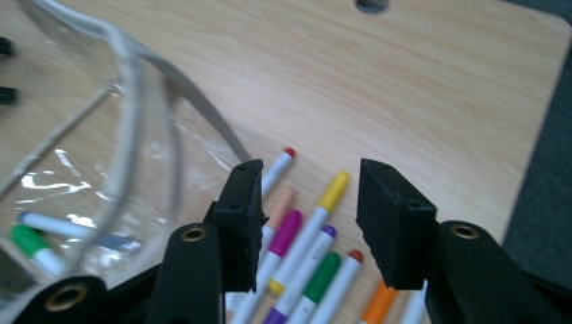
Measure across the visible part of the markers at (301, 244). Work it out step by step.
True size ≈ 13.2 cm
Edges: (272, 292), (346, 173)
Apparent size = √((346 − 272)² + (292 − 173)²) = 140 px
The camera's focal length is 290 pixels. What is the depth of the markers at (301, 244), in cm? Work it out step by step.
Depth = focal length × true size ÷ apparent size = 290 × 13.2 ÷ 140 = 27.3 cm
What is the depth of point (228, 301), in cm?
25.8
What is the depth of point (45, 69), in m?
0.410
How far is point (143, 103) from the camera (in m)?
0.127
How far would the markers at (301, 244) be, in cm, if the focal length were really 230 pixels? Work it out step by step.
Depth = focal length × true size ÷ apparent size = 230 × 13.2 ÷ 140 = 21.7 cm
